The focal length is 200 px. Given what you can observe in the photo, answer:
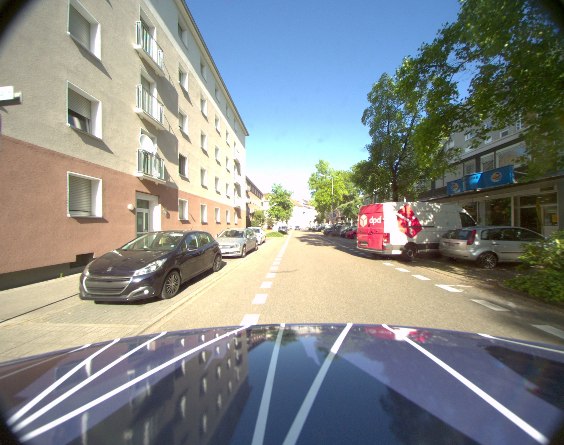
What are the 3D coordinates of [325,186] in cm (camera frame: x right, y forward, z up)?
(816, 3829, 735)

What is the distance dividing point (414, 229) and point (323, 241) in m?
13.5

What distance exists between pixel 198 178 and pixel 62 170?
8.73 metres

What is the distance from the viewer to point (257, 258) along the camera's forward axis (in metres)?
10.3

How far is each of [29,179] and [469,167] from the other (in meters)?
27.2

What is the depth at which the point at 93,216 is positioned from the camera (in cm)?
706

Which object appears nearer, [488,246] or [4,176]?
[4,176]

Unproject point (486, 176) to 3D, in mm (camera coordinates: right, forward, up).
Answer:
(12645, 12297, 3017)

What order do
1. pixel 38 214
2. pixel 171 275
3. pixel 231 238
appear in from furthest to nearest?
1. pixel 231 238
2. pixel 38 214
3. pixel 171 275

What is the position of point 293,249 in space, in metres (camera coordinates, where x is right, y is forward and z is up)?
(0.73, 14.19, -1.75)

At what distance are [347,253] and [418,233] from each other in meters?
4.32

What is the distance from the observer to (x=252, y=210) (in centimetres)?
4954

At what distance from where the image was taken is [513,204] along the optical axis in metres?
12.9

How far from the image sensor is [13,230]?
4861 millimetres

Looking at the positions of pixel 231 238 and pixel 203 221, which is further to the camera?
pixel 203 221

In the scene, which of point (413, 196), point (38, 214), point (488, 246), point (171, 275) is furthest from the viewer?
point (413, 196)

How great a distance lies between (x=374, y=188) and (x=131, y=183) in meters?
16.5

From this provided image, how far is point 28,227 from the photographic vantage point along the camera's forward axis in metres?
5.20

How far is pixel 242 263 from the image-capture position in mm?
9002

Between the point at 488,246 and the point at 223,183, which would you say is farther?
the point at 223,183

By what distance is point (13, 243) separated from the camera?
4826 millimetres

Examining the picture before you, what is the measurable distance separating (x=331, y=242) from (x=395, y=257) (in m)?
11.6

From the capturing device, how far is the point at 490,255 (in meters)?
6.71
